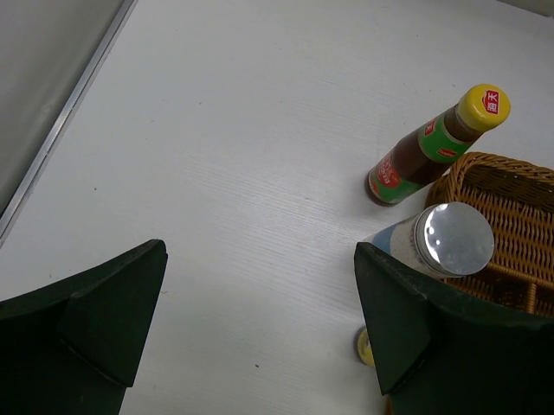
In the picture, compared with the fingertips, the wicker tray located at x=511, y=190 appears higher.
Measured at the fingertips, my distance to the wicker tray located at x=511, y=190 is 398 mm.
